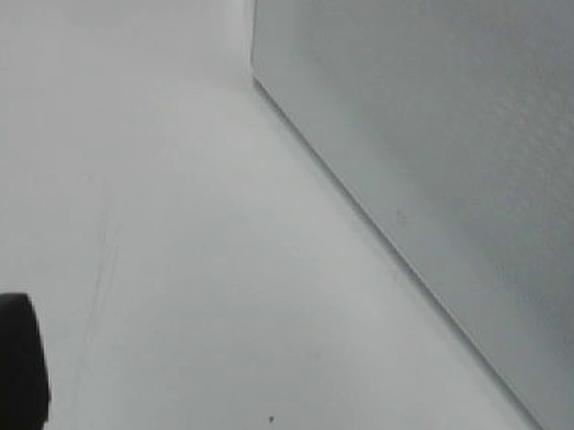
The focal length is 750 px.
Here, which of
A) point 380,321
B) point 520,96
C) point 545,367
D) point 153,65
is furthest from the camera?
point 153,65

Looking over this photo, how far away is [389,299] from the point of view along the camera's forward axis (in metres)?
0.372

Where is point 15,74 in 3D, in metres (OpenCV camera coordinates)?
(-0.164, -0.086, 0.465)

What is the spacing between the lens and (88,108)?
0.450 metres

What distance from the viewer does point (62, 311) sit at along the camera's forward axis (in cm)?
36.3

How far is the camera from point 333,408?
33.6cm

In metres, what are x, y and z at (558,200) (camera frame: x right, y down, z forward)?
(0.099, -0.005, 0.268)

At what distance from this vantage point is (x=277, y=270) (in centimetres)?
38.0

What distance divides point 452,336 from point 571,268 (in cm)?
9.6

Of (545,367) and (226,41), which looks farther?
(226,41)

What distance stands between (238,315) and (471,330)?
110mm

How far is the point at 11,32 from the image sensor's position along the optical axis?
49.0 centimetres

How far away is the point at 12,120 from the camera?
0.441 metres

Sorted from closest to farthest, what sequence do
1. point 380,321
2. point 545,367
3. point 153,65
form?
1. point 545,367
2. point 380,321
3. point 153,65

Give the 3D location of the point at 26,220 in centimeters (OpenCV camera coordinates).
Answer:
(-13.2, 0.2, 39.6)

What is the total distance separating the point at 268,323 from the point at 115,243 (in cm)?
9.0

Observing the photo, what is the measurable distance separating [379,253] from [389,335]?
0.048 meters

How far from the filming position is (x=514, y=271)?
30.8cm

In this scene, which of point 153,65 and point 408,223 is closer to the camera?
point 408,223

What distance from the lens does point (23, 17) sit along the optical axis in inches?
19.72

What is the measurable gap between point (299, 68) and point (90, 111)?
129mm

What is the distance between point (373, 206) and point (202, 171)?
99mm

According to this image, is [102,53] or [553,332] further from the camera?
[102,53]
